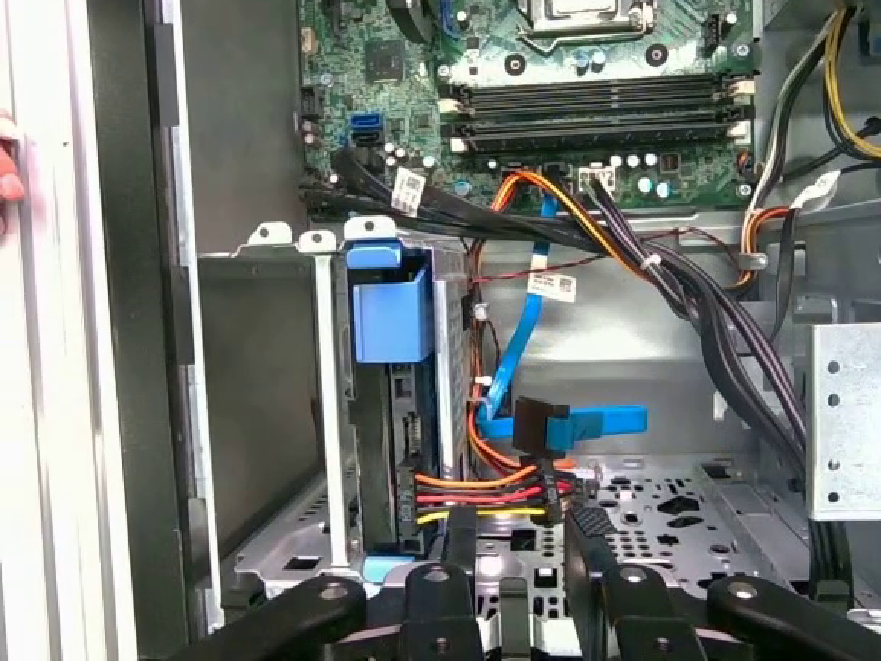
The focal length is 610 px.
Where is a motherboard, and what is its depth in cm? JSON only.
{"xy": [474, 54], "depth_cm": 32.9}
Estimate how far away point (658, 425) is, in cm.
34.8
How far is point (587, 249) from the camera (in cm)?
28.0
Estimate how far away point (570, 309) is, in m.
0.350
